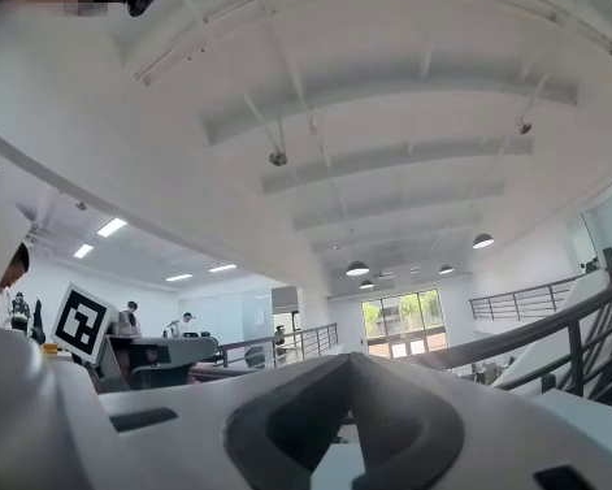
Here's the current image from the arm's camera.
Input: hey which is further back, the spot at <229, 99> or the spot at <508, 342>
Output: The spot at <229, 99>
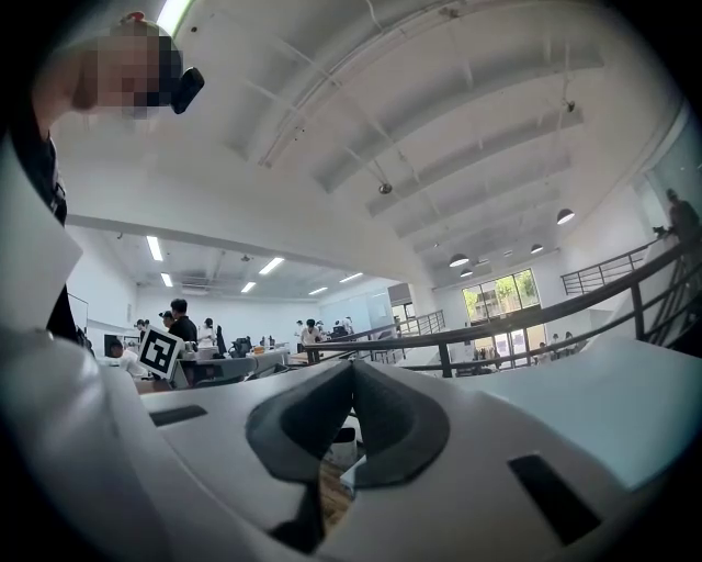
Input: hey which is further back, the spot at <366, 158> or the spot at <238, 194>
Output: The spot at <366, 158>
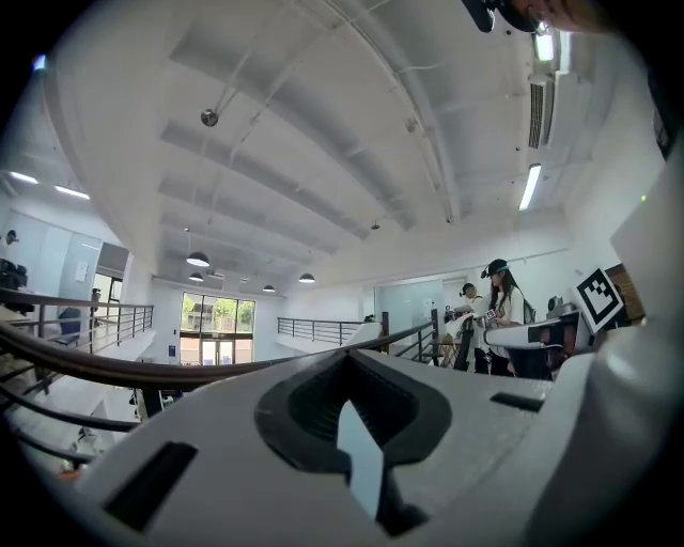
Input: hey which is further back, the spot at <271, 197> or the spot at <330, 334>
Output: The spot at <330, 334>
